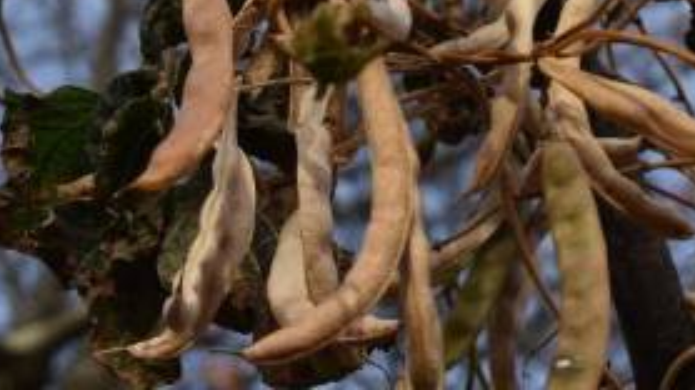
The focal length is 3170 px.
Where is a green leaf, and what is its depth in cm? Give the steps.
Pixel: (131, 128)
Opposite edges: (103, 196), (151, 68)
Apparent span = √((151 - 103)² + (196 - 68)²) = 137 px
True span ≈ 4.5 cm
Distance = focal length · true span / apparent span = 3170 · 4.5 / 137 = 104.1 cm
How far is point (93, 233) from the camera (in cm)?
106.9
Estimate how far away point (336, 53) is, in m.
0.857
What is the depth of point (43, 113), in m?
1.089
